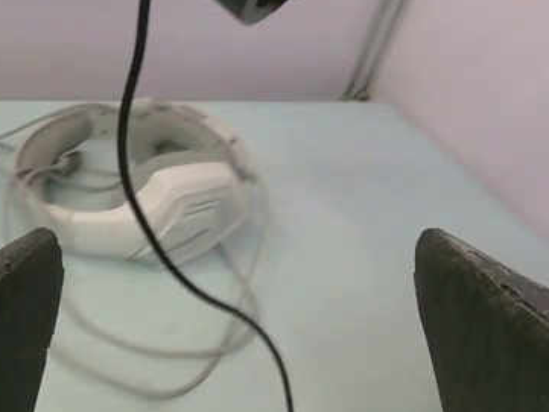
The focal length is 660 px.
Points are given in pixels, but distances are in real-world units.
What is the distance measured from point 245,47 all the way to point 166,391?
563 millimetres

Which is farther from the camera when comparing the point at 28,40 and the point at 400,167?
the point at 400,167

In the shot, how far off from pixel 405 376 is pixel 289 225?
0.191m

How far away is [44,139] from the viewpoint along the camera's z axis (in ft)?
1.909

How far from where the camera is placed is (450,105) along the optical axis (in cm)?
90.7

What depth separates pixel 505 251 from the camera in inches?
29.64

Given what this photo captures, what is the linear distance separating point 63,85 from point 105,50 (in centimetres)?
6.9

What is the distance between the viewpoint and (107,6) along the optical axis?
759 mm

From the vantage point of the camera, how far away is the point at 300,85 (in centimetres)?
99.9

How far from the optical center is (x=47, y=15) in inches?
28.77

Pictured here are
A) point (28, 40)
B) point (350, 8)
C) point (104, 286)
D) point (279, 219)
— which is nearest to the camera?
point (104, 286)

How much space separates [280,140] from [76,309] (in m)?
0.380

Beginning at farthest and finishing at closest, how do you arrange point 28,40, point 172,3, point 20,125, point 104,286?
1. point 172,3
2. point 28,40
3. point 20,125
4. point 104,286

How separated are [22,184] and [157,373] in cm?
18.4

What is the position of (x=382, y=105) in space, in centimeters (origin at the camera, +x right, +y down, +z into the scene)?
(16.0, -15.1, 98.6)

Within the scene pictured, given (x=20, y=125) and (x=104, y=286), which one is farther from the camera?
(x=20, y=125)

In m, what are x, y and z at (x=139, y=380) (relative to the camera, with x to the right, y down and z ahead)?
(-0.096, 0.123, 0.464)

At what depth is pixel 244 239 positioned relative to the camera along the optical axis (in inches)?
24.69

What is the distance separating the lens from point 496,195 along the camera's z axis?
2.818 feet

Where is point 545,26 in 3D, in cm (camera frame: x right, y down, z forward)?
(31.9, -21.3, 77.8)

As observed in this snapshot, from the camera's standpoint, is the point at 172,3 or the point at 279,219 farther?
the point at 172,3

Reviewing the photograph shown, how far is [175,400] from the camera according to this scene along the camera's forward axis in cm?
46.2

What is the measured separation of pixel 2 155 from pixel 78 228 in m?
0.167
